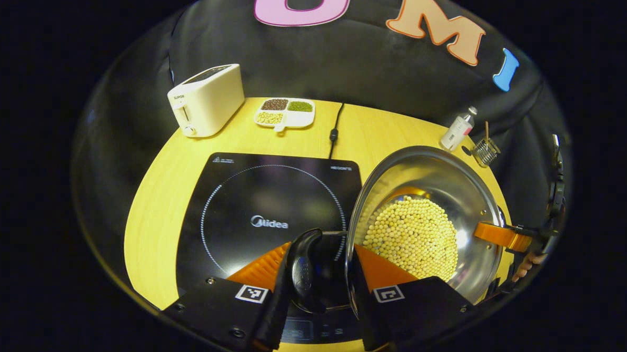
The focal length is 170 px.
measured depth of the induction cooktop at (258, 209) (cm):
21
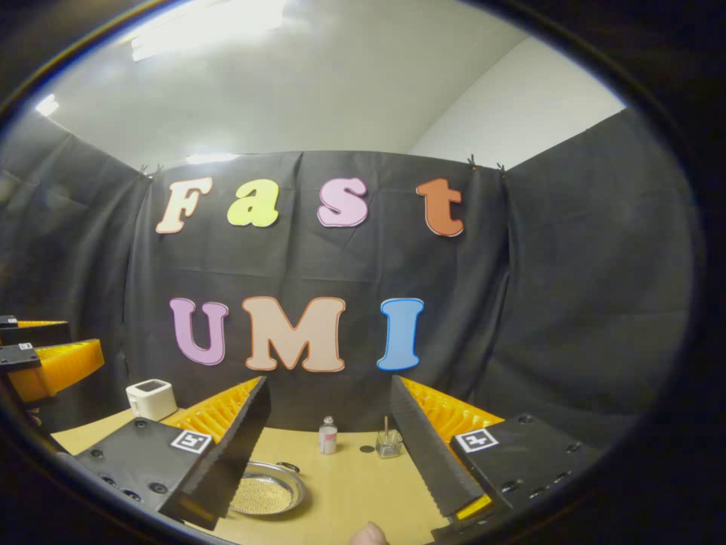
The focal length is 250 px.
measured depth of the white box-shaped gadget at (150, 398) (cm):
52
